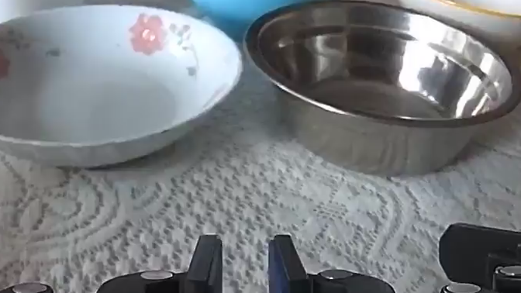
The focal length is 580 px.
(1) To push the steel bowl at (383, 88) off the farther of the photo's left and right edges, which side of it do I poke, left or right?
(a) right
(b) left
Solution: (a)
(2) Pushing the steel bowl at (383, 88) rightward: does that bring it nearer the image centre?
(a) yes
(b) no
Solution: (b)
